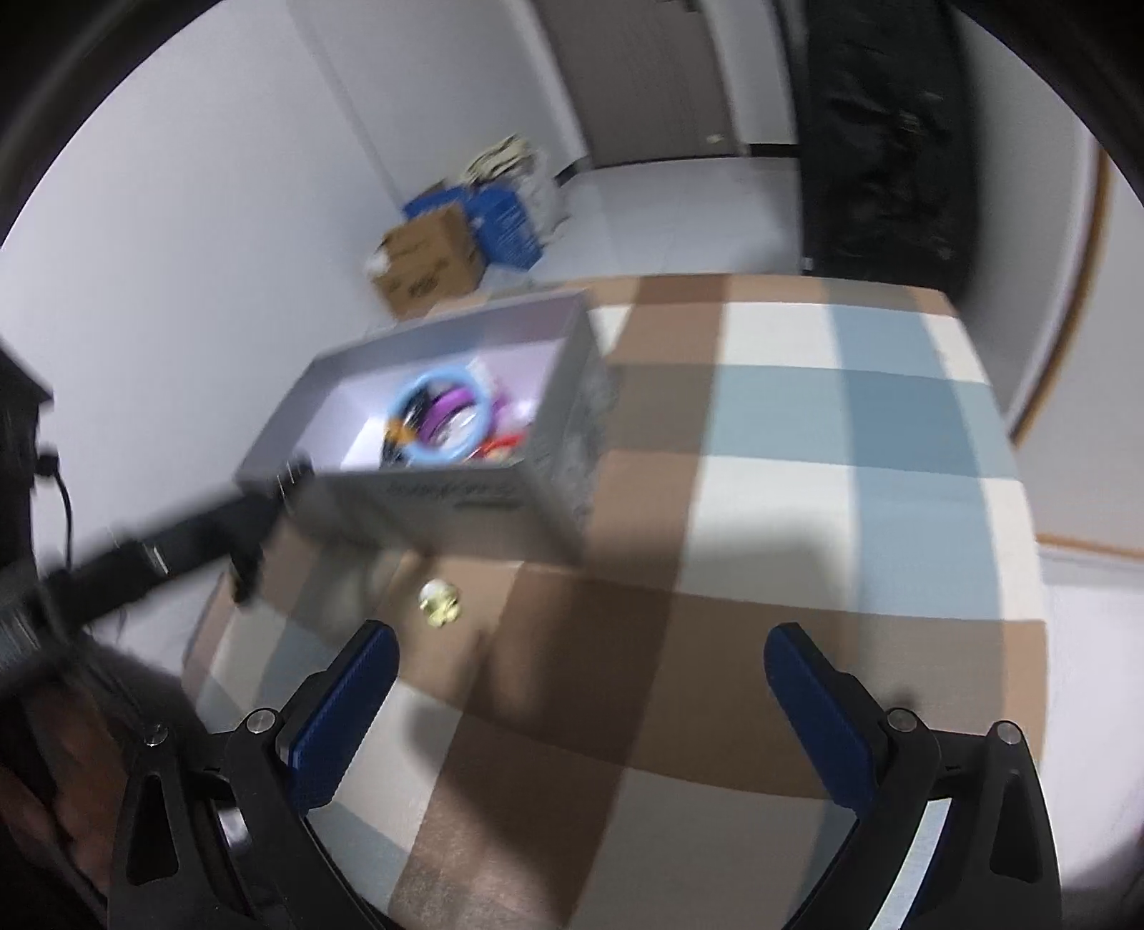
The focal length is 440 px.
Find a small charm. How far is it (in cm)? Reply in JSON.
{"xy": [440, 603], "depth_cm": 17.1}
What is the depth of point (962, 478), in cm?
13.3
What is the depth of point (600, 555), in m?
0.168
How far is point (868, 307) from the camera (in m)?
0.206
